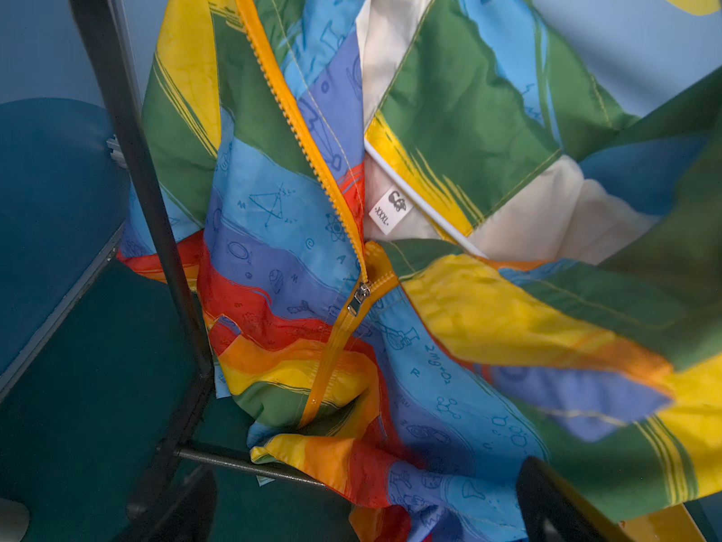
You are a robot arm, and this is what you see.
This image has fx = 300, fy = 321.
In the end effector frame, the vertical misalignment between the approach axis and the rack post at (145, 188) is 55 mm up.
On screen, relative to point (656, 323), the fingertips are lower.
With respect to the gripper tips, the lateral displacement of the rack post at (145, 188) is 143 mm to the left.
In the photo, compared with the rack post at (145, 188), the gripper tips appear lower.
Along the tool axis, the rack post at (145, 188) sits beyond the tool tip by 143 mm.
